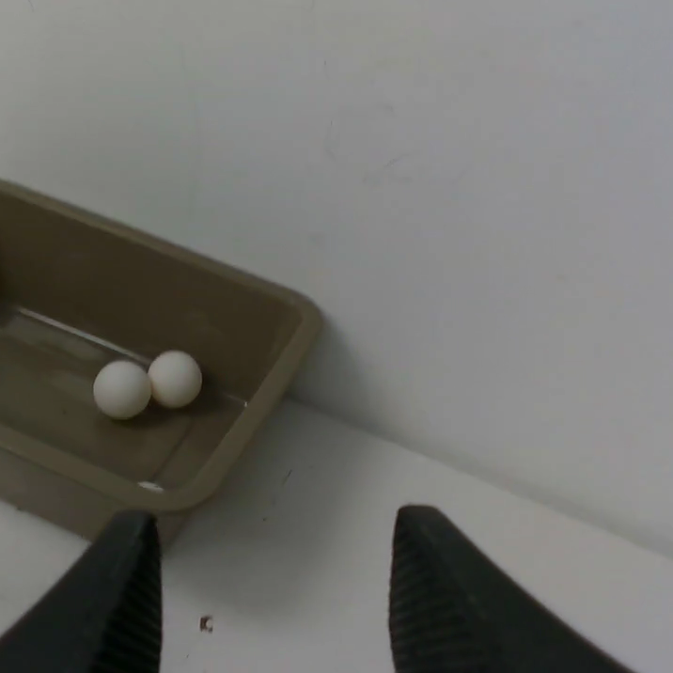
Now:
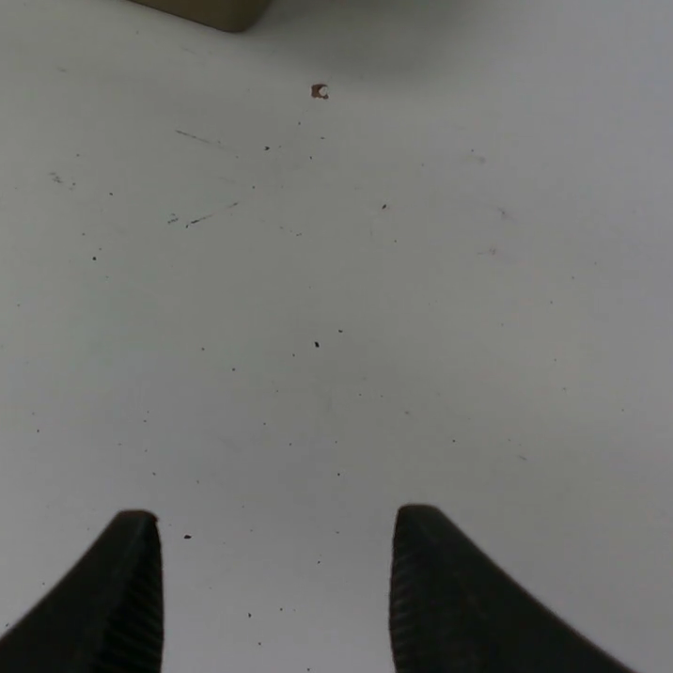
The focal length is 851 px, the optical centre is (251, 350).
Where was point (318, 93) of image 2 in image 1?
[205, 626]
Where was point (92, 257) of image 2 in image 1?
out of view
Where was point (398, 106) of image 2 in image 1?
[269, 636]
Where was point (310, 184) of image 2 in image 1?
out of view
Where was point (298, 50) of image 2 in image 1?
[194, 577]
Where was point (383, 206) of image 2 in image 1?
out of view
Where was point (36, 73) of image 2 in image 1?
out of view
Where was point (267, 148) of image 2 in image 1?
out of view
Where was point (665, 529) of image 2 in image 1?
out of view
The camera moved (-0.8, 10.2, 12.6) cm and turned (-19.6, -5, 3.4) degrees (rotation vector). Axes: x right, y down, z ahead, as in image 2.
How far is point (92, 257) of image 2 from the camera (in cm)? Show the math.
Same point in image 1: out of view, so can't triangulate
Depth by eye ~ 34.2 cm
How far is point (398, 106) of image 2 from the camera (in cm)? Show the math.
Same point in image 1: (269, 636)
Lens distortion: small
With the camera's turn undone = (269, 636) rotated by (19.6, 5, -3.4) degrees = (349, 332)
Shift in y = 332 - 106 = 226 px
Pixels from centre = 332 - 350 = -18 px
Depth = (focal length * move down - pixels from centre * move ahead) / shift = (851 * 10.2 - (-18) * 12.6) / 226 = (8680.2 - (-226.8)) / 226 = 8907 / 226 = 39.4 cm
